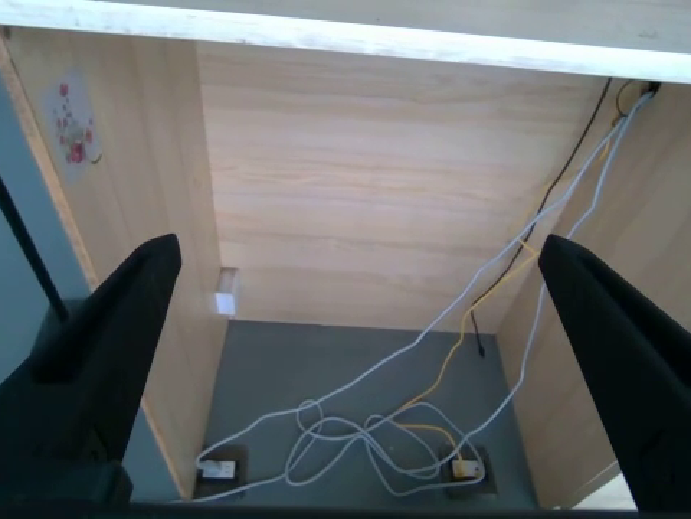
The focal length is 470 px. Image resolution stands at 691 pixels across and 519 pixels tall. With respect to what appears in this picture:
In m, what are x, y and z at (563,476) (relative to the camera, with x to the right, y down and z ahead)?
(0.447, 0.445, 0.990)

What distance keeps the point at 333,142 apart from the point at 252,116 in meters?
0.15

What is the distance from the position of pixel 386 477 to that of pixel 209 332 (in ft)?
1.68

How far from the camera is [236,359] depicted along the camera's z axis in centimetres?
121.8

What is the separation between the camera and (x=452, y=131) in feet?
2.97

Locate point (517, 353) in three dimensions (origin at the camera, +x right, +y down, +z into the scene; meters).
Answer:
(0.430, 0.237, 1.209)

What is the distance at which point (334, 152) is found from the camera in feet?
3.04

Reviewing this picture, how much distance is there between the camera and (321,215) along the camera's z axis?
3.413ft

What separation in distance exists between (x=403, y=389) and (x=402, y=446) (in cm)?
14.1

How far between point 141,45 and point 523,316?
99.8 cm

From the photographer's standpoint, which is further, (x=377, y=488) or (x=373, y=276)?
(x=373, y=276)

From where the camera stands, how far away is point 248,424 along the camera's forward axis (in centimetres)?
111.4

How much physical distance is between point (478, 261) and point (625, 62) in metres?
0.88

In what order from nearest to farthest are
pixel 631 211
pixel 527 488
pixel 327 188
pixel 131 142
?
pixel 131 142 → pixel 631 211 → pixel 327 188 → pixel 527 488

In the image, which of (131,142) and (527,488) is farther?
(527,488)

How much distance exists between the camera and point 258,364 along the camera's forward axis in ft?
3.98

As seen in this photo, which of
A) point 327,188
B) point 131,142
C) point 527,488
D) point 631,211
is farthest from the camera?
point 527,488

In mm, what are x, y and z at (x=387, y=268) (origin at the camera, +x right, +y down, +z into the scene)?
(103, 26, 1164)

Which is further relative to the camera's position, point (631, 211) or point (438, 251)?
point (438, 251)

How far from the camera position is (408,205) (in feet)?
3.37

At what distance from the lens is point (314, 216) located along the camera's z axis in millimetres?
1040

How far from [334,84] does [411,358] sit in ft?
2.41

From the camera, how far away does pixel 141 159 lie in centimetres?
57.2
